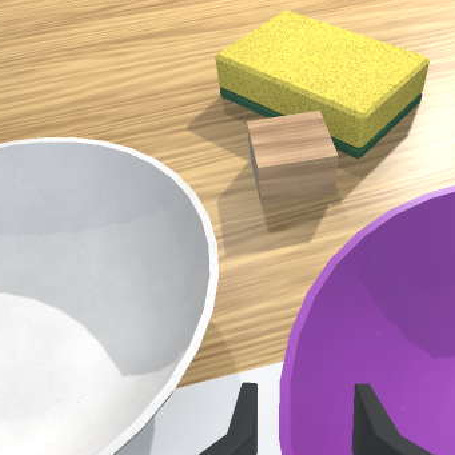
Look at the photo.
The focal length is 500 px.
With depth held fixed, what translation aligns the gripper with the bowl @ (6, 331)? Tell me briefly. 0.118 metres left and 0.005 metres up.
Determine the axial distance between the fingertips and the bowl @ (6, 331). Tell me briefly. 0.058 metres or so.
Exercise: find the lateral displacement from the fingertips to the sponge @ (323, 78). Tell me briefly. Roughly 0.017 metres right for the sponge @ (323, 78).
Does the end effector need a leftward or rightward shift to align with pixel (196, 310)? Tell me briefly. Left.
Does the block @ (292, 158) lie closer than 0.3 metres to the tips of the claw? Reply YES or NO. YES
